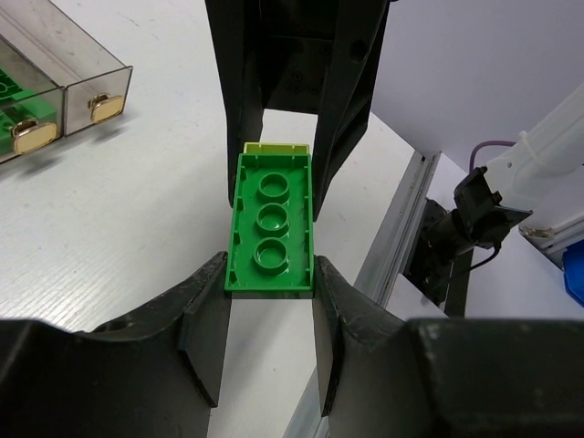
Prompt: So is point [409, 141] further from the camera than 40 centimeters, would you say?
Response: Yes

Prompt: Which has the lower depth value, point [116, 316] or point [420, 325]?
Response: Point [420, 325]

Prompt: Distance from point [420, 325] to point [116, 316]?
Response: 31.5 centimeters

Prompt: what is distance of point [553, 71] to the camera
Response: 60.6 centimeters

Prompt: Camera-to-point [250, 196] range?
Response: 15.0 centimeters

Prompt: What's the distance to point [219, 172] from the camera position?
Response: 44.1 centimeters

